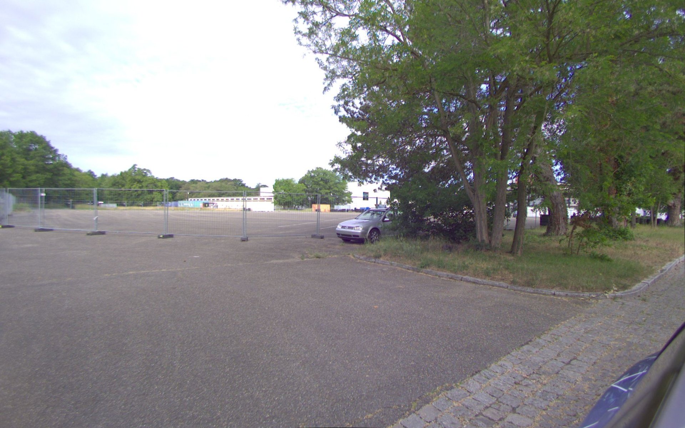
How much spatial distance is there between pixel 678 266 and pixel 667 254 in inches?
59.7

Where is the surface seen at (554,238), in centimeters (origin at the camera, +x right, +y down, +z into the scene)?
(925, 118, 1515)

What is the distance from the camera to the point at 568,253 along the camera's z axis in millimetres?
10948

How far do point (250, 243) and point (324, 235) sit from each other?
481 cm

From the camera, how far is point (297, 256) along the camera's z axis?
35.9 ft

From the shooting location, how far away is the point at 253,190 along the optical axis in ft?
48.1

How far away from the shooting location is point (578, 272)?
7.66 meters

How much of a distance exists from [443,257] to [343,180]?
4.22 meters

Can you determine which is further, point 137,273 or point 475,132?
point 475,132

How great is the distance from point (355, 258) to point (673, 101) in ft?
25.2

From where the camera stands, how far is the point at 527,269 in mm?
7667

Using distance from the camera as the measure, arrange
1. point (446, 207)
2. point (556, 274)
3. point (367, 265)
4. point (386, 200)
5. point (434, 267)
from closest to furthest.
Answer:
point (556, 274), point (434, 267), point (367, 265), point (446, 207), point (386, 200)

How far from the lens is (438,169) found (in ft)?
45.7

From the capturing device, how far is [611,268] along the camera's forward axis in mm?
8153

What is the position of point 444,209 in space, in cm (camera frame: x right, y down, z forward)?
(333, 0, 1110)

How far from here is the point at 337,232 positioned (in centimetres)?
1483

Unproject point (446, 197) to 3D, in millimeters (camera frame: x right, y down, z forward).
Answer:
(3457, -399, 11330)

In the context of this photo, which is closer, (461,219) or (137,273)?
(137,273)

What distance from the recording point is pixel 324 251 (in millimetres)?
11302

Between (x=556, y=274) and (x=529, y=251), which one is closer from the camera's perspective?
(x=556, y=274)

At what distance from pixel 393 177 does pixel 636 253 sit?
35.9ft

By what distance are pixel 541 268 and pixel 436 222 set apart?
3.84 meters

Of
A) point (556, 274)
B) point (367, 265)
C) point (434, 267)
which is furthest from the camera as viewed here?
point (367, 265)
